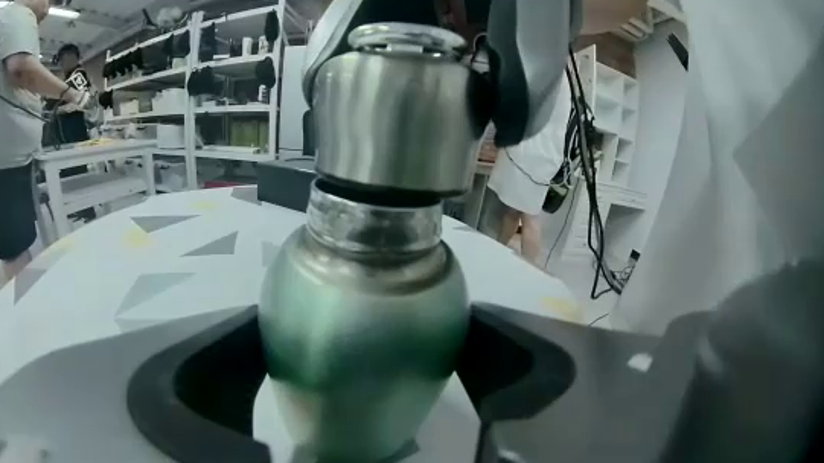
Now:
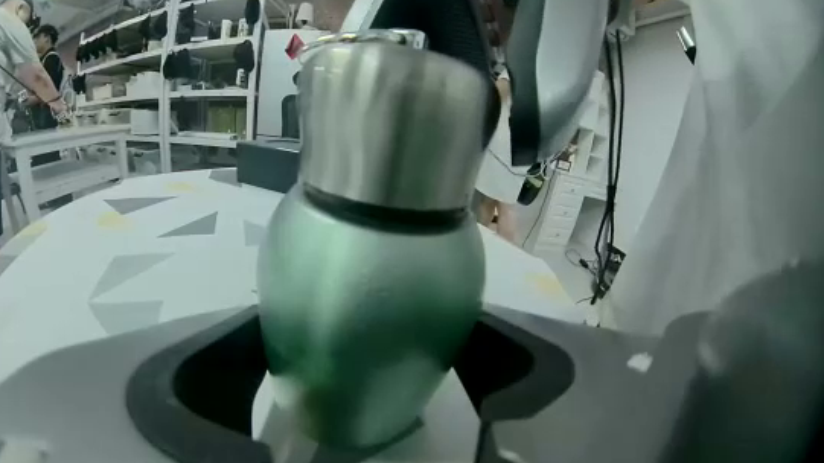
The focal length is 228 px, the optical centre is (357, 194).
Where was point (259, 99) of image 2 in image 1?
[281, 114]
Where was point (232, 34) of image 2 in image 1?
[253, 51]
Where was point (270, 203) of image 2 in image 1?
[287, 222]
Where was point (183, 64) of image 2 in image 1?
[206, 81]
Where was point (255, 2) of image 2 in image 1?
[273, 19]
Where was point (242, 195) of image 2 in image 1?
[262, 214]
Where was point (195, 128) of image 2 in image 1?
[220, 142]
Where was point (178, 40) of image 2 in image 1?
[201, 57]
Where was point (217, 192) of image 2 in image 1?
[237, 211]
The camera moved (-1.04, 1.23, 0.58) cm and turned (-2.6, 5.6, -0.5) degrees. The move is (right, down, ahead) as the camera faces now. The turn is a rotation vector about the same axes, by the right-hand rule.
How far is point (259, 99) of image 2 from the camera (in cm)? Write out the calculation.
In image 1: (281, 114)
Lens distortion: too large to triangulate
Estimated depth ≈ 162.4 cm
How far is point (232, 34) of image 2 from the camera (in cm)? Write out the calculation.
In image 1: (253, 51)
Lens distortion: too large to triangulate
Estimated depth ≈ 154.4 cm
